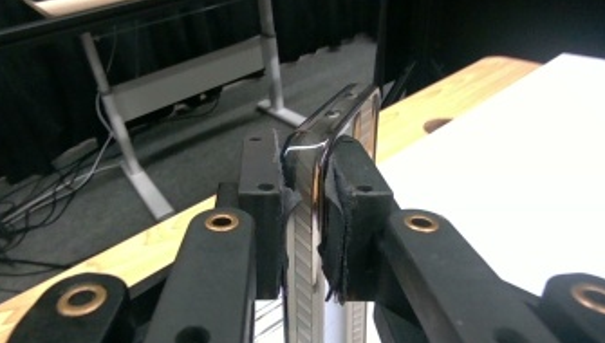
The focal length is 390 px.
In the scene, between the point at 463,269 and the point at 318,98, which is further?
the point at 318,98

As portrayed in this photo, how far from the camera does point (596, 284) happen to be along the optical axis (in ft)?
0.216

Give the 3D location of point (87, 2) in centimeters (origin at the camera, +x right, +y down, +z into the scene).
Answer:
(-53.7, -42.2, 94.0)

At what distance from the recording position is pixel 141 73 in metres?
1.750

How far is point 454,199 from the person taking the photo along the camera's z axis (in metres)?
0.344

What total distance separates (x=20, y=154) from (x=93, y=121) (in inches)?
13.02

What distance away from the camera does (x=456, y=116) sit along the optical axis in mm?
499

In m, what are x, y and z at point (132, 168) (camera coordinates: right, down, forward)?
(-0.694, -0.011, 1.548)

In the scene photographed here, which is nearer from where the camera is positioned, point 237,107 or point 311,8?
point 237,107

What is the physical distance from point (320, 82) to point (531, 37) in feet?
3.675

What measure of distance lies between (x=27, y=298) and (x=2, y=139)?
161.9cm

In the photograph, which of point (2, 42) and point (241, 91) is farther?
point (241, 91)

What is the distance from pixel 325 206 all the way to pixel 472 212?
0.888ft

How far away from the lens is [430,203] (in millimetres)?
341

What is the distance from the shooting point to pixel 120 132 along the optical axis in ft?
4.822

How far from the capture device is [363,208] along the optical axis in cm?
8.3

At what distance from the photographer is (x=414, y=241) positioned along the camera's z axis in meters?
0.073

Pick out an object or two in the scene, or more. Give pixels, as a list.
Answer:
- panel [340,112]
